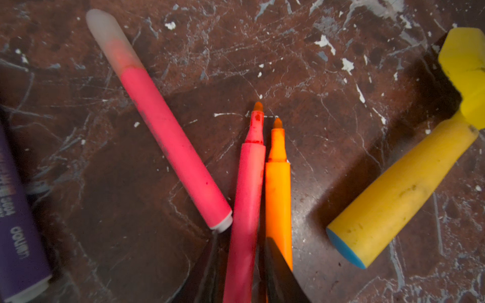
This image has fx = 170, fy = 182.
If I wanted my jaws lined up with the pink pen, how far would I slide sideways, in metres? right: 0.005 meters
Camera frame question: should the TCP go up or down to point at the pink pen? up
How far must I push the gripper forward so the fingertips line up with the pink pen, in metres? 0.014 meters
